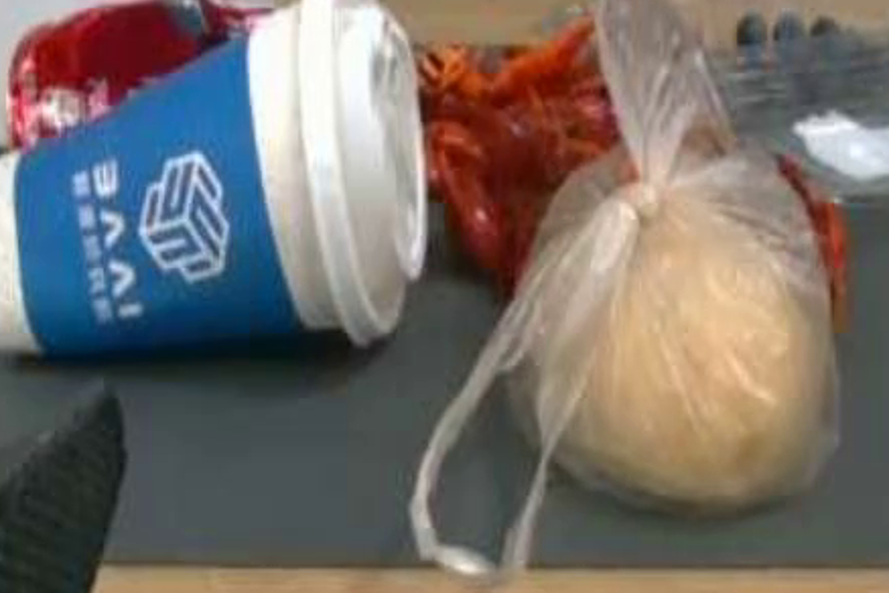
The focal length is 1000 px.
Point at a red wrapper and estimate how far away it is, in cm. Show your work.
Position in the image: (82, 63)
Endpoints: (8, 99), (217, 1)
Size in the image = √((217 - 8)² + (99 - 1)²) = 231 px
True size ≈ 7.9 cm
Distance from the camera = focal length · true size / size in the image = 1000 · 7.9 / 231 = 34.2 cm
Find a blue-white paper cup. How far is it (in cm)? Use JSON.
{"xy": [244, 200], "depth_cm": 27.5}
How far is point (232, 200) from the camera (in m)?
0.28
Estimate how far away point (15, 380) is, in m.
0.30
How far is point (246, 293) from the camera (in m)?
0.28
